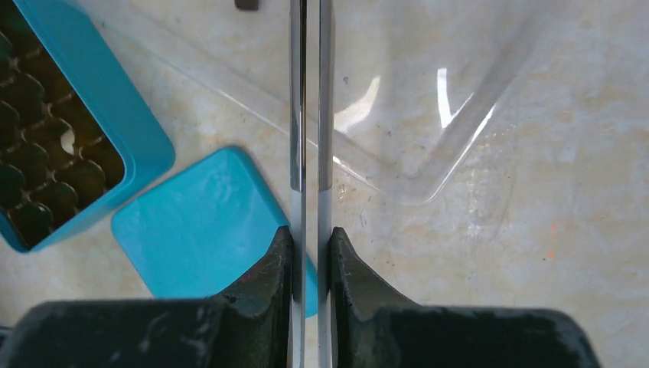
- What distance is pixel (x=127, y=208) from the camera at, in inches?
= 13.4
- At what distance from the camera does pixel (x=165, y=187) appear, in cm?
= 32.6
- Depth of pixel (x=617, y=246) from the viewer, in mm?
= 258
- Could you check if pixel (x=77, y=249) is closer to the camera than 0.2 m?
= no
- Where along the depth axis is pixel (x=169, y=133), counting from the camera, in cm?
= 31.8
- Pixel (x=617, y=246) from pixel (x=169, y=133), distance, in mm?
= 398
